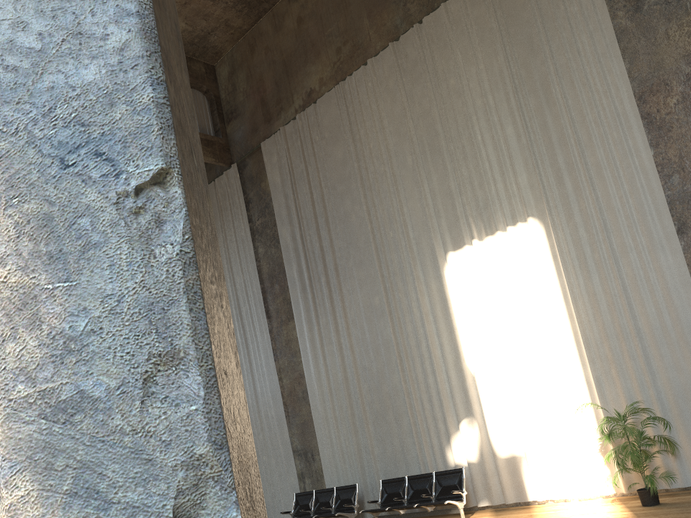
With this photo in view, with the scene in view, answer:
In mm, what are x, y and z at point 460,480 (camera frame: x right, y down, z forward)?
(1830, 3506, 9718)

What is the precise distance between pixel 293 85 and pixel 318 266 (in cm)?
418

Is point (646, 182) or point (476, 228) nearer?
point (646, 182)

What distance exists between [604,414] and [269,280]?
8.19m

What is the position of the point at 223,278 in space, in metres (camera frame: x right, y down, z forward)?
(-0.23, 0.04, 1.21)

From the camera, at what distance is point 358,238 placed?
12.7 meters

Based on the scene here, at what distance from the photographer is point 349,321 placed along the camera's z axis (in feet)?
41.7

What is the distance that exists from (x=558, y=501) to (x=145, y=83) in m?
10.1

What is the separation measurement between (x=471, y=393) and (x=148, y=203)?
402 inches

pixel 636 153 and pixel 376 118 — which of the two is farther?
pixel 376 118

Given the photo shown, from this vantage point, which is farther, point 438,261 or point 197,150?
point 438,261

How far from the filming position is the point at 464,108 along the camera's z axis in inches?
441

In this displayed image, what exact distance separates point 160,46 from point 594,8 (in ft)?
33.4

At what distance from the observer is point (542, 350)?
9.80m

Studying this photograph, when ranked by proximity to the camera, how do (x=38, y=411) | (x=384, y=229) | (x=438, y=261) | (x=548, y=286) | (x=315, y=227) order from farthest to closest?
(x=315, y=227), (x=384, y=229), (x=438, y=261), (x=548, y=286), (x=38, y=411)

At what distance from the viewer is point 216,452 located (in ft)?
2.80

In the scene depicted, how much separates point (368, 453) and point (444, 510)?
2.77 m

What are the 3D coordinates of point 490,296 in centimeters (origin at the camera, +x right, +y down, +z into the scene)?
(240, 63, 1049)

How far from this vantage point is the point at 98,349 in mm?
889

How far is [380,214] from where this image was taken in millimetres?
12337

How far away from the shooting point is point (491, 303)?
10.5 metres

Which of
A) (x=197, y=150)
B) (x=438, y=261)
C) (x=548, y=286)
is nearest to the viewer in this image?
(x=197, y=150)

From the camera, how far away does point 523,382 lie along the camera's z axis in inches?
393
